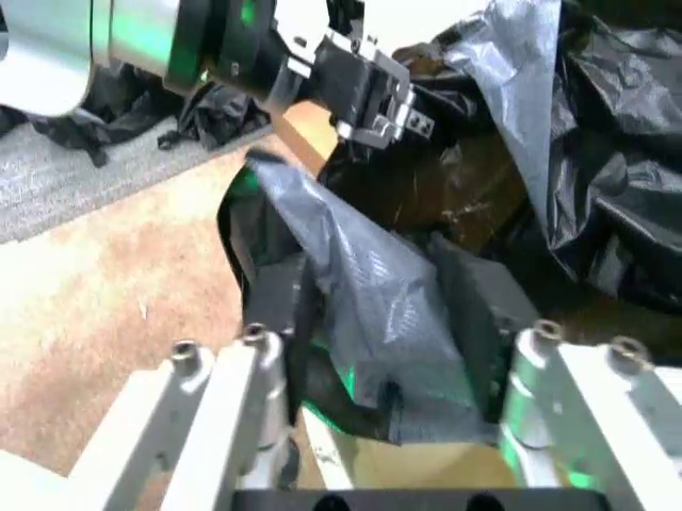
Of the spot at (54, 388) and the spot at (33, 203), the more distant from the viewpoint is the spot at (33, 203).
The depth of the spot at (98, 338) is 539 mm.
Between the spot at (110, 144) and the spot at (196, 249), the one that lies farther from the camera is the spot at (110, 144).
From the viewpoint of this photo, the spot at (125, 118) is 781 mm away.
The spot at (64, 385) lies at roughly 498 mm from the camera.
